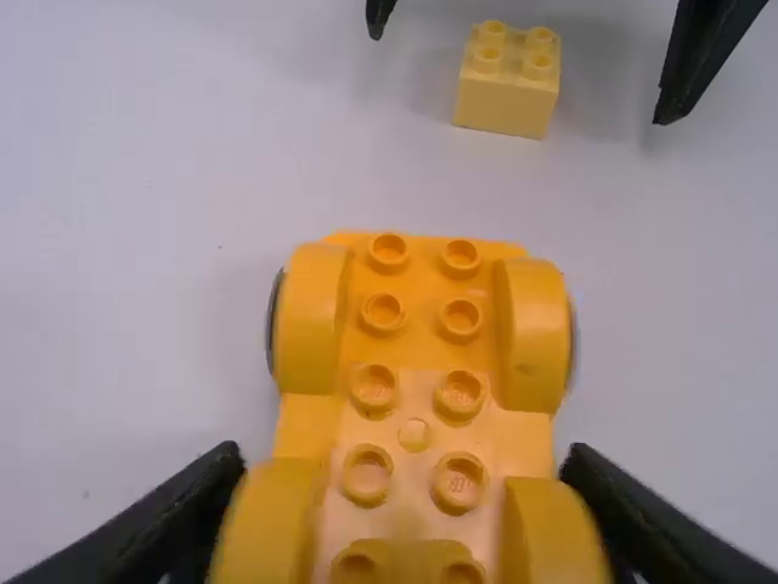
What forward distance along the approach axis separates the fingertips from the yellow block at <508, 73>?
Around 99 mm to go.
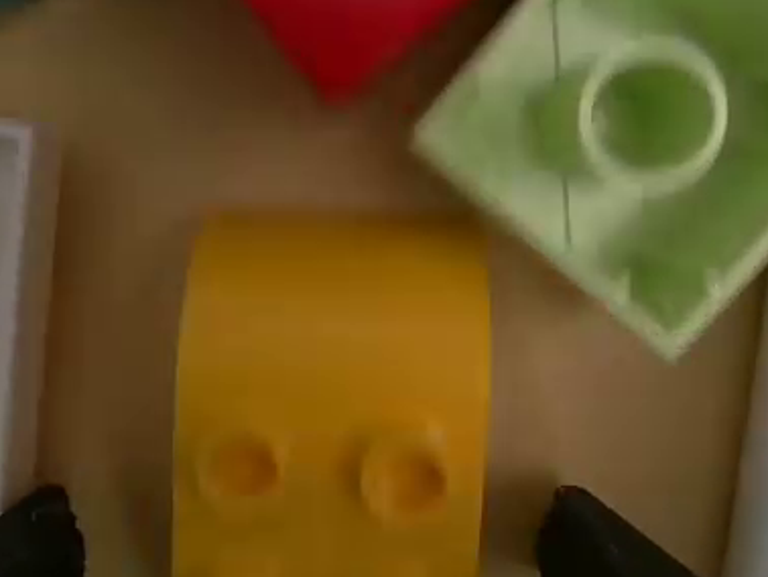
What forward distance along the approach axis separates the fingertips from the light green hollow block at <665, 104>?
Around 5 mm to go.
